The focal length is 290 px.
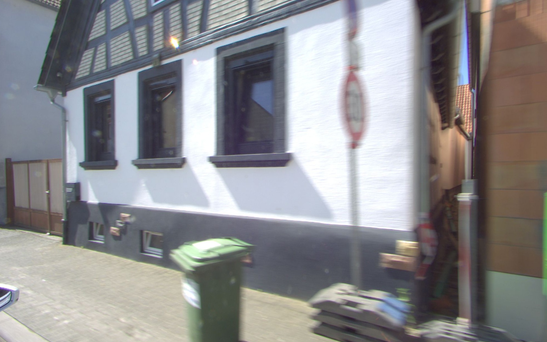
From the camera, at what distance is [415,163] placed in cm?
285

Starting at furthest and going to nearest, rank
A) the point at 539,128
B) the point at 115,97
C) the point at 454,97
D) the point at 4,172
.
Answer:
the point at 4,172, the point at 454,97, the point at 115,97, the point at 539,128

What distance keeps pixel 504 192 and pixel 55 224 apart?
892 cm

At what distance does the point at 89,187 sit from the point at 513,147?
6849 mm

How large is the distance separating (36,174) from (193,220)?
639cm

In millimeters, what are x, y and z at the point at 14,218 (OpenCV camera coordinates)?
(-7548, 1340, 8506)

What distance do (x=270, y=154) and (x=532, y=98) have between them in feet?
8.57

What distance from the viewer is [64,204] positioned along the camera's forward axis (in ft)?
20.3

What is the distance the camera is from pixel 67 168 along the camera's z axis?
20.6ft

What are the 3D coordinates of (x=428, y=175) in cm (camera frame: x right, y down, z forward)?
(164, 5, 305)

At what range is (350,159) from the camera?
304cm

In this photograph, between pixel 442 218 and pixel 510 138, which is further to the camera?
pixel 442 218

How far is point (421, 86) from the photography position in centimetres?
325

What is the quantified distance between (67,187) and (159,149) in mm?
2894

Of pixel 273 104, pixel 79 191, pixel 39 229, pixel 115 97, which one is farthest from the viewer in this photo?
pixel 39 229

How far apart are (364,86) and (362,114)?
0.26 m

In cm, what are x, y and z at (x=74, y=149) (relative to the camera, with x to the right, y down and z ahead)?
(-428, -44, 630)

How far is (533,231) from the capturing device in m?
2.57

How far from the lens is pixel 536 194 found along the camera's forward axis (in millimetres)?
2578

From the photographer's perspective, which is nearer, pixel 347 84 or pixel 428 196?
pixel 347 84

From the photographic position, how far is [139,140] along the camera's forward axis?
16.4ft

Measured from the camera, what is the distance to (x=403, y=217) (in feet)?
9.07

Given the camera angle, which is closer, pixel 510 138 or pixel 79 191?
pixel 510 138
